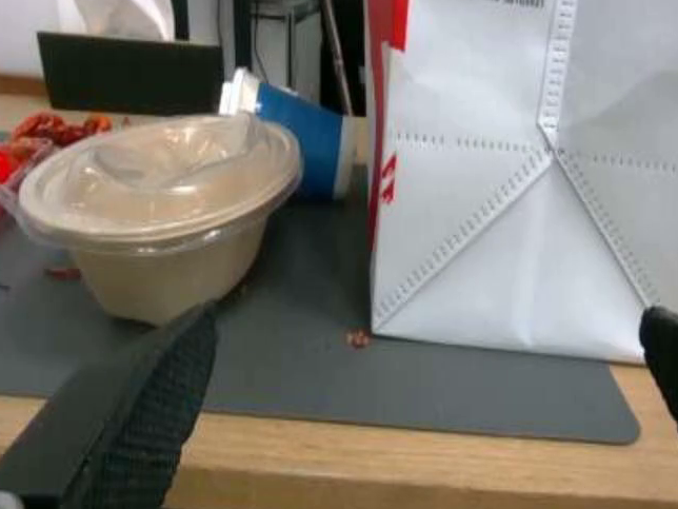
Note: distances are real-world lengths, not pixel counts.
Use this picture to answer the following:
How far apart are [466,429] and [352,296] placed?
135 mm

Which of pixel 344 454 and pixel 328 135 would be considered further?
pixel 328 135

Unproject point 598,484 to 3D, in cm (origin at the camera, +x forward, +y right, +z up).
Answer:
(24.7, 13.3, -8.9)

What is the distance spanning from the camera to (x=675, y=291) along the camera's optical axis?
1.013 ft

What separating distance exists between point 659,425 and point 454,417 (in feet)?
0.404

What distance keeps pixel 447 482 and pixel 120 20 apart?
0.739 m

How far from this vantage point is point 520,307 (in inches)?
12.79

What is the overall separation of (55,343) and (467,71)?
27.6 centimetres

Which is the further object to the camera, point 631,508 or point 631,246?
point 631,246

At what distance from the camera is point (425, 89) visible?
293mm

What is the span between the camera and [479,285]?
1.060 feet

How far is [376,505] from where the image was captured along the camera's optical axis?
253 mm

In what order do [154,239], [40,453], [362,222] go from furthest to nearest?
[362,222], [154,239], [40,453]

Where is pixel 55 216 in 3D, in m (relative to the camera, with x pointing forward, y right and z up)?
(0.291, -0.153, 0.015)

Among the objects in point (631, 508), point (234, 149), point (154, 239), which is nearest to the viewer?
point (631, 508)

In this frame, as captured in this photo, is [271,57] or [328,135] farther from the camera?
[271,57]

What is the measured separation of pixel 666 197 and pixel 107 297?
34.4 cm

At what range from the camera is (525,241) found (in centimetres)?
31.3

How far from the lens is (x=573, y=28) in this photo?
0.281 meters

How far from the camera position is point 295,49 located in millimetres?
2233

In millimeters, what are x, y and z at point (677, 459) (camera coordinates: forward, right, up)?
(258, 184, -84)

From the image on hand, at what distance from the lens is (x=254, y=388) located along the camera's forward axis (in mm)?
295

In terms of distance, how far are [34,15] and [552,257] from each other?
0.843 metres
